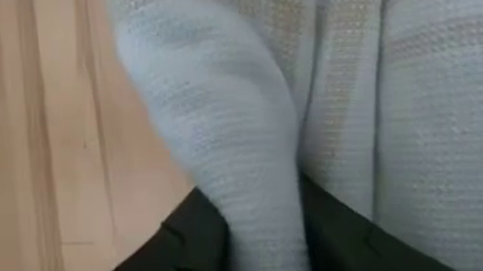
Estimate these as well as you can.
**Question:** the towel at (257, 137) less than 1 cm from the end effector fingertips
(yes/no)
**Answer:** no

